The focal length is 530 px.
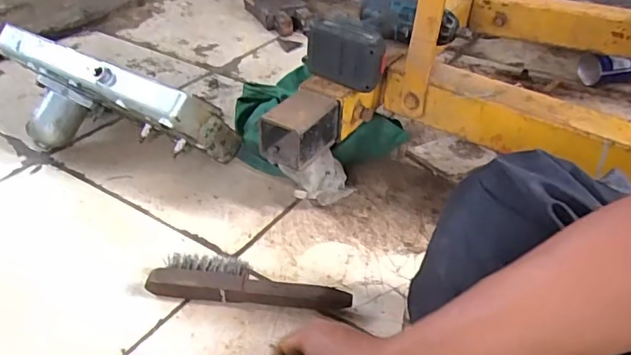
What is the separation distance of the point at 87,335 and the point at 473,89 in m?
0.584

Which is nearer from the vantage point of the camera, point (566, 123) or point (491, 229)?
point (491, 229)

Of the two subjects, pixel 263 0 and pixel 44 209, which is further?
pixel 263 0

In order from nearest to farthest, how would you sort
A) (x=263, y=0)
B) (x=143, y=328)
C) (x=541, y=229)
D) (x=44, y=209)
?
(x=541, y=229)
(x=143, y=328)
(x=44, y=209)
(x=263, y=0)

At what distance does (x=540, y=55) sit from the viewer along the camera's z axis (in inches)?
48.43

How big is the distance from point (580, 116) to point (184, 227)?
543 millimetres

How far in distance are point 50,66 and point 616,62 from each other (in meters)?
1.032

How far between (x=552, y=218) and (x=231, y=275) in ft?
1.191

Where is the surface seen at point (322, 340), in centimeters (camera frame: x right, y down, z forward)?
(0.6, 14.0, 45.6)

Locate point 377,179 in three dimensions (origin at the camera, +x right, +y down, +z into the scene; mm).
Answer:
(99, 4, 845)

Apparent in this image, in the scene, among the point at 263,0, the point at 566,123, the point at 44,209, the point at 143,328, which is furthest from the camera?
the point at 263,0

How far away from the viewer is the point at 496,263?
1.460 ft

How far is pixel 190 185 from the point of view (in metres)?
0.812

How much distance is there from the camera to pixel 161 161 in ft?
2.783

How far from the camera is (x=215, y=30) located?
50.69 inches

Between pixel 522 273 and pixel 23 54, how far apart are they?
2.656 ft

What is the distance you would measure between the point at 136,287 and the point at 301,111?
296 mm

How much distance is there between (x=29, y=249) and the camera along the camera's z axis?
27.35 inches

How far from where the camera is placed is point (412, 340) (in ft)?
1.313

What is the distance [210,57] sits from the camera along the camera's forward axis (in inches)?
46.97

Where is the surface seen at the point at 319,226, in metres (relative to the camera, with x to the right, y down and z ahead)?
(0.005, 0.070, 0.753)

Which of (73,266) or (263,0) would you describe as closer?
(73,266)

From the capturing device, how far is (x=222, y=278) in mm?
618
